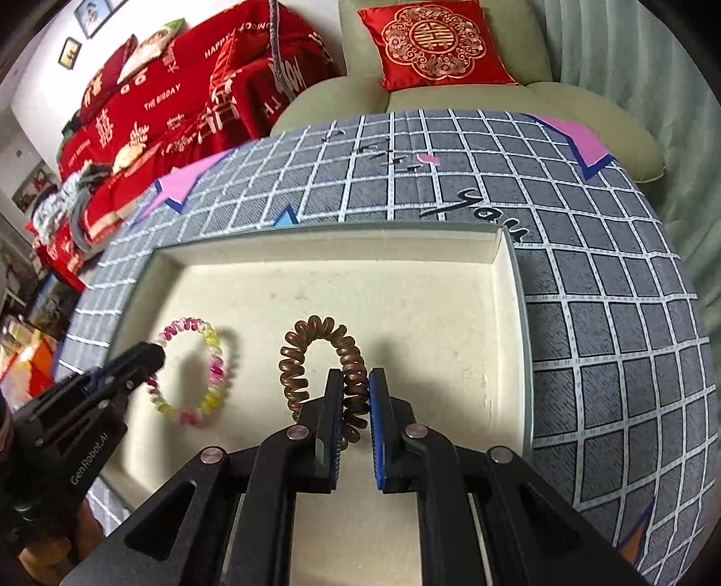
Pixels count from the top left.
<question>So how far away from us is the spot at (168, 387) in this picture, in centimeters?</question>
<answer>16.6 cm.</answer>
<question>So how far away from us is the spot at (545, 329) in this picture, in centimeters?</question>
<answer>14.0 cm.</answer>
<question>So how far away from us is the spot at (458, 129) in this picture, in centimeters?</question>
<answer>26.9 cm.</answer>
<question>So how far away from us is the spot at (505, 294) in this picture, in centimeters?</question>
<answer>14.1 cm.</answer>
